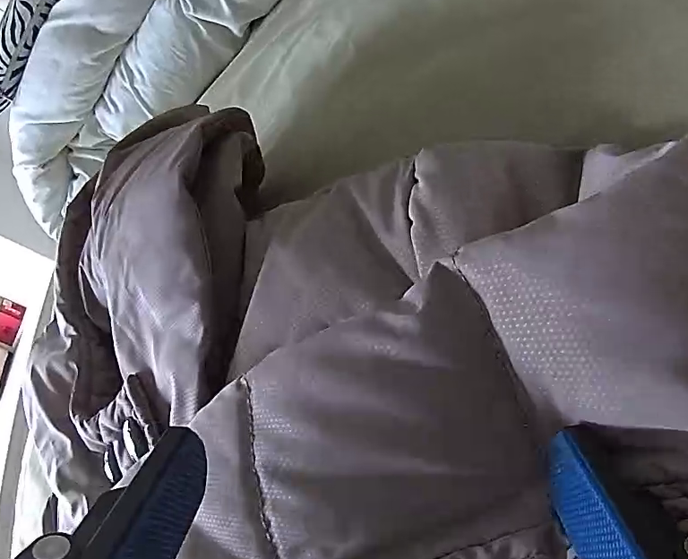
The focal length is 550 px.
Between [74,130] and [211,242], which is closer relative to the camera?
[211,242]

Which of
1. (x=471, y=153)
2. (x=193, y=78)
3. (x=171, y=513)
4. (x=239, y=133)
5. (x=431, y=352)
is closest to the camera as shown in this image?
(x=171, y=513)

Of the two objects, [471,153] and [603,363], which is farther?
[471,153]

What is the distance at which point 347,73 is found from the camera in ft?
1.068

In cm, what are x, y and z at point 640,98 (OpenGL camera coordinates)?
(9.0, 5.6, -14.6)

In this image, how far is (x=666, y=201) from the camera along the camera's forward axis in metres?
0.091

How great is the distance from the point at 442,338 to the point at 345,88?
0.237m

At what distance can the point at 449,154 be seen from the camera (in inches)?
6.13

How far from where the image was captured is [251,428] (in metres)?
0.143

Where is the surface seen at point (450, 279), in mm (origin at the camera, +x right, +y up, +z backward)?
(24, 0, -122)

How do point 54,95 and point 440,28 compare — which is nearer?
point 440,28

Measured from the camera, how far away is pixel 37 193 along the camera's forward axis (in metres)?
0.776

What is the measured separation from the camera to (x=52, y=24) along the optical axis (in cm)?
61.0

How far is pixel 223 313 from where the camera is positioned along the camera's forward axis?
199mm

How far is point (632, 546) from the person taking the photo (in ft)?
0.216

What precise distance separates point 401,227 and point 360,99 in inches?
6.38

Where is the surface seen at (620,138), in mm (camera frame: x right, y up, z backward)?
(83, 43, -147)

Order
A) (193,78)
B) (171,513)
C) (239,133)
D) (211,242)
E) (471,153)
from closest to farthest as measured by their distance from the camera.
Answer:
(171,513), (471,153), (211,242), (239,133), (193,78)

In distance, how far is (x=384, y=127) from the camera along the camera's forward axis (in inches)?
10.31

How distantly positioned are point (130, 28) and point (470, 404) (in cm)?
67.2

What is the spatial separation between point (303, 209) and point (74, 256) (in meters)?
0.242

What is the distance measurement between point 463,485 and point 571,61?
150 millimetres

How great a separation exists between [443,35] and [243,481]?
22.2cm
